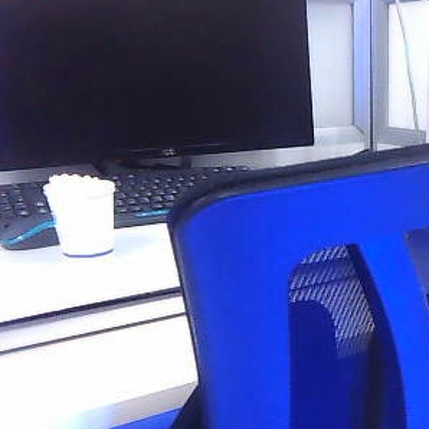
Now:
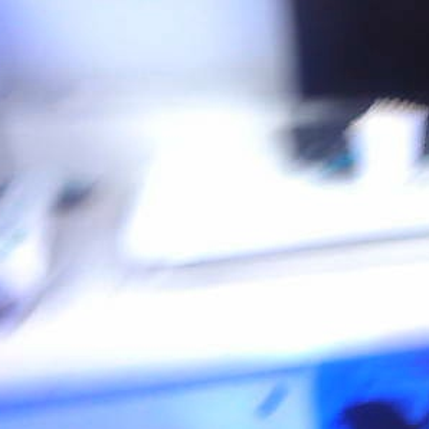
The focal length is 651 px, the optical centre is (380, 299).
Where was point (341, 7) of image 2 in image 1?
[19, 68]
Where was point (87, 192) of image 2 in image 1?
out of view
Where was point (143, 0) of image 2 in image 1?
out of view
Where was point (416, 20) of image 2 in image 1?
[108, 83]
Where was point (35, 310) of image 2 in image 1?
out of view
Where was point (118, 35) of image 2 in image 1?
out of view
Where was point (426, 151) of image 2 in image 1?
[133, 214]
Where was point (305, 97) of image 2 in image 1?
out of view
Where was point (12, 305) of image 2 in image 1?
out of view
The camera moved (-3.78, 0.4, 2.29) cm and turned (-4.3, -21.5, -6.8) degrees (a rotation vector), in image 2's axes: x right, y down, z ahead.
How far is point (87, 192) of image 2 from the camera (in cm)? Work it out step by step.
In image 1: out of view, so can't triangulate
Estimated depth ≈ 106.8 cm
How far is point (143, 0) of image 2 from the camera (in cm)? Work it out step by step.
In image 1: out of view, so can't triangulate
Estimated depth ≈ 108.6 cm
